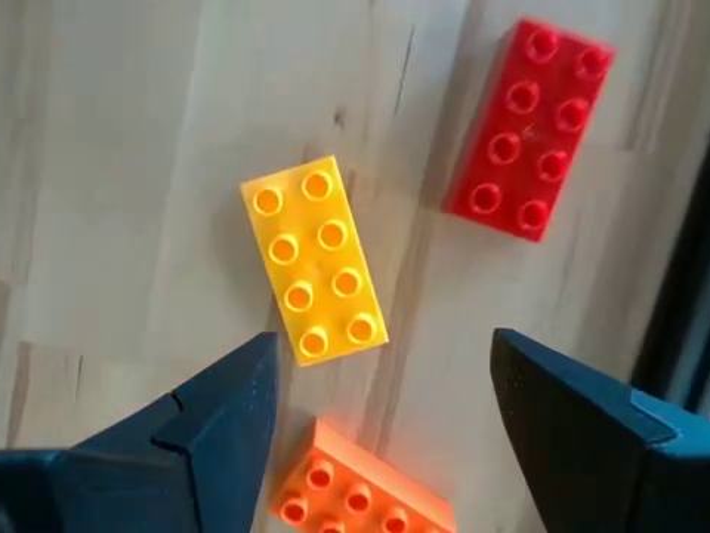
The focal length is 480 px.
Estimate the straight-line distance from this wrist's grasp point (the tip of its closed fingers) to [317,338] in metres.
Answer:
0.05

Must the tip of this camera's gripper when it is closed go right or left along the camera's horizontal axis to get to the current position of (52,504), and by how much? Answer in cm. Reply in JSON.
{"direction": "left", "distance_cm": 3.2}

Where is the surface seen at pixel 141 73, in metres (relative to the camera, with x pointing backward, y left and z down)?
(-0.166, 0.075, -0.068)

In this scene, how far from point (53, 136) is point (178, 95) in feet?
0.15

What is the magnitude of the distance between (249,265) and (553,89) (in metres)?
0.12

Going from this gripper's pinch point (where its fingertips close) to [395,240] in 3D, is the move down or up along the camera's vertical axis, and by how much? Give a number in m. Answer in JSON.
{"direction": "up", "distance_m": 0.028}

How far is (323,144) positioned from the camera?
0.17m

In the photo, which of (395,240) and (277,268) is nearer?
(277,268)

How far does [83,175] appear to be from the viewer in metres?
0.17

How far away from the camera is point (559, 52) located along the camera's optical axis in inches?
5.84

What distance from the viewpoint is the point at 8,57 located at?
164 millimetres

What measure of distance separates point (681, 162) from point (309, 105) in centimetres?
13.8

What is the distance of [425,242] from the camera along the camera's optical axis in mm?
179

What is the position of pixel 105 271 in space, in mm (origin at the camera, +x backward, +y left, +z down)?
(-177, 93, 2)

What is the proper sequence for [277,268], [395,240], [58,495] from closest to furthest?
[58,495]
[277,268]
[395,240]

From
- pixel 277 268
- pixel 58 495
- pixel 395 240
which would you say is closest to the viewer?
pixel 58 495

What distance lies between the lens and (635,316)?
18.7 cm

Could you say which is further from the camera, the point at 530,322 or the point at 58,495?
the point at 530,322

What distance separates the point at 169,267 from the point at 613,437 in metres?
0.15

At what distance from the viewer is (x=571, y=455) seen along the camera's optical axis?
0.08 metres

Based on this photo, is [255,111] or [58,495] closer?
[58,495]

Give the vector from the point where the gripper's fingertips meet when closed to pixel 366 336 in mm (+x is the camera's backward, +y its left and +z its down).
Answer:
(-49, 5, 4)

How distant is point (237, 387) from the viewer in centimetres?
7.6

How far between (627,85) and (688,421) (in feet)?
0.48

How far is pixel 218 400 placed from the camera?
0.234ft

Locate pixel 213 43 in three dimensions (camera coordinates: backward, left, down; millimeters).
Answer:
(-166, 49, -77)

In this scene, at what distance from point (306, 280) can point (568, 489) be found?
0.323 feet
